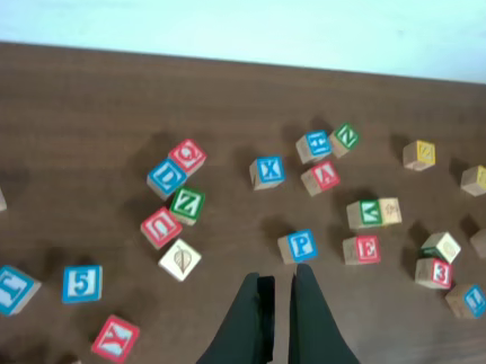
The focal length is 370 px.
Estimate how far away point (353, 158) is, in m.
0.513
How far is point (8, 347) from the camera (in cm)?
32.5
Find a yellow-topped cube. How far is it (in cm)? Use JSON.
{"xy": [477, 177], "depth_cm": 53.5}
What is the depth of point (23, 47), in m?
0.415
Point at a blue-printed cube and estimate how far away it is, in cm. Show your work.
Pixel: (81, 277)
Edges: (82, 266), (82, 301)
Apparent size = 301 - 266 = 35 px
Physical size ~ 3.1 cm
Distance from the camera = focal length * physical size / apparent size = 370 * 3.1 / 35 = 32.8 cm
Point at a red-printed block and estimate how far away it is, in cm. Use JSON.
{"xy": [114, 343], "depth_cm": 32.6}
